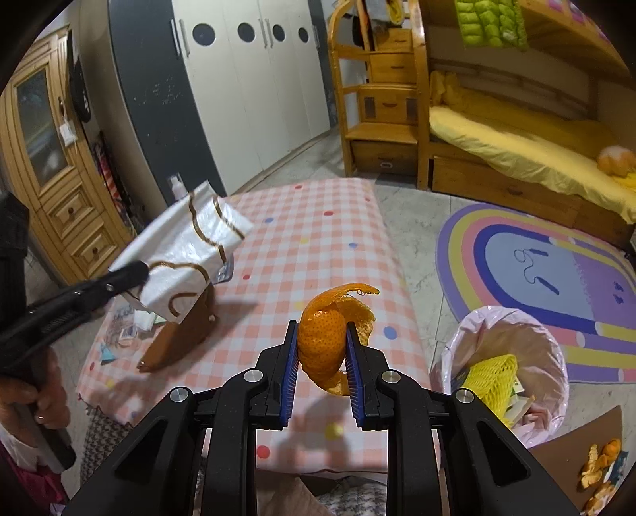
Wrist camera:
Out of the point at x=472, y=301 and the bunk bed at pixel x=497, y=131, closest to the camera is the point at x=472, y=301.
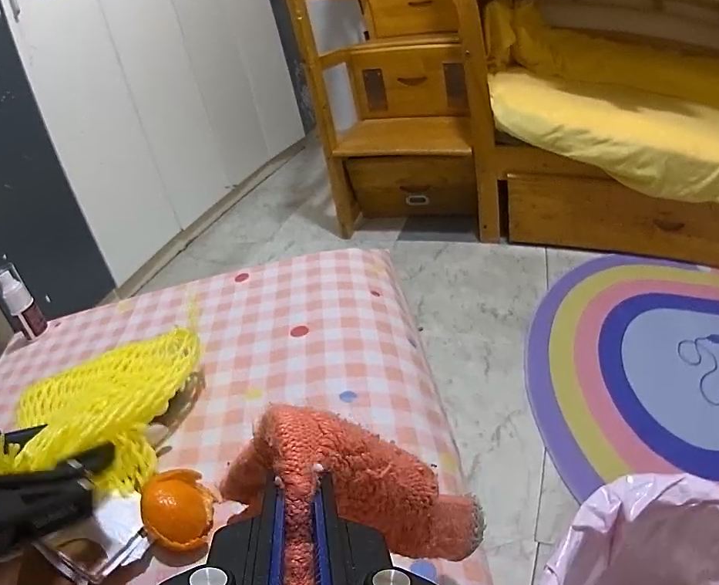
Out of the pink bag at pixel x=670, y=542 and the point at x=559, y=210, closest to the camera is the pink bag at pixel x=670, y=542.
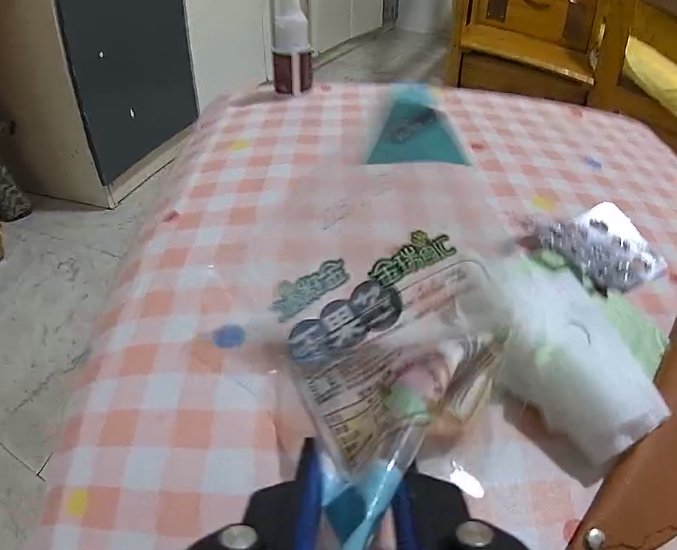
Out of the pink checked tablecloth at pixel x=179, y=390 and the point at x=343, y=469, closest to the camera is the point at x=343, y=469.
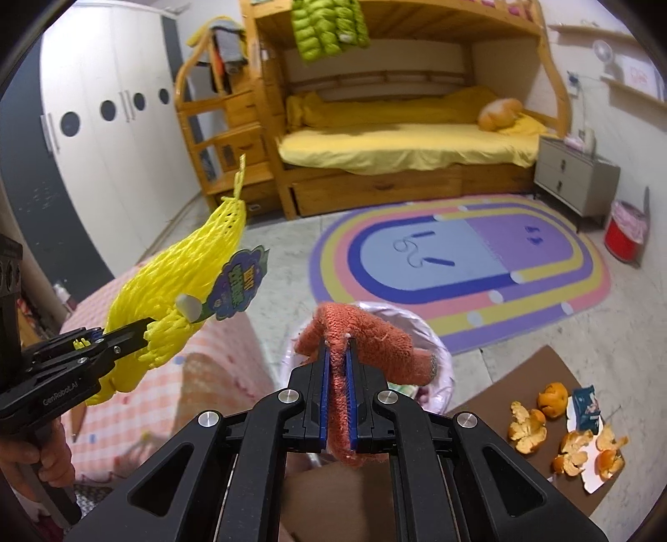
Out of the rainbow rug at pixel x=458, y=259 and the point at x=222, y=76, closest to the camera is the rainbow rug at pixel x=458, y=259.
